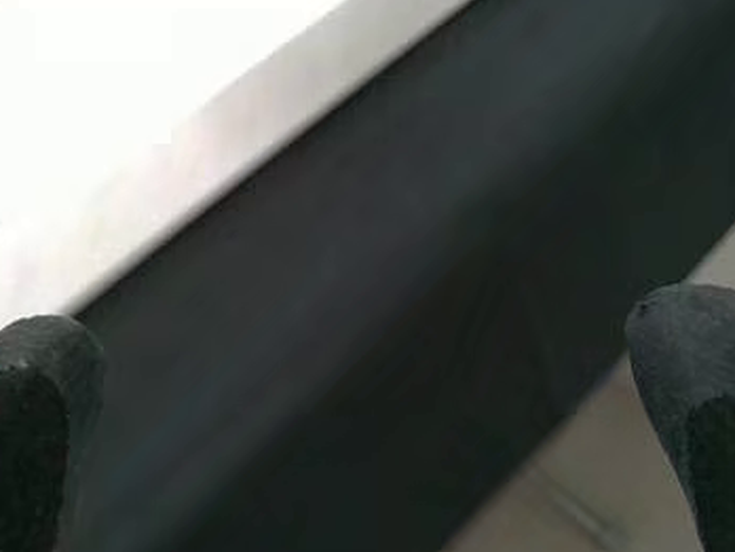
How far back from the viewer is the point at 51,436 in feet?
0.268

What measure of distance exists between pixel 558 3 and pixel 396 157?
8.8 cm

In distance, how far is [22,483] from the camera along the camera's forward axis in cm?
7.6

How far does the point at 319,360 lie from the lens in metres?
0.207

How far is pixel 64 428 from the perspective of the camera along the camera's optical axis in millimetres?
85

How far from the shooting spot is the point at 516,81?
260mm

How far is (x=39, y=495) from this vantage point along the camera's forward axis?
78mm

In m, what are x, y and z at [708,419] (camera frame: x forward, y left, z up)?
(0.085, -0.032, -0.014)

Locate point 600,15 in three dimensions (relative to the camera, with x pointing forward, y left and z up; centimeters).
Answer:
(27.4, -7.3, 8.2)

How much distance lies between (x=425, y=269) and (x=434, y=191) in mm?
26

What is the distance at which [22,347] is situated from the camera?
3.28 inches

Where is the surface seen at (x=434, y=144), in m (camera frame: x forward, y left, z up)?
(0.247, -0.019, 0.037)

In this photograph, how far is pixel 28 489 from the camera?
0.077 m

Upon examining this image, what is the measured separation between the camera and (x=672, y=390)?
9.2 centimetres

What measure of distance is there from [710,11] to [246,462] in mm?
200
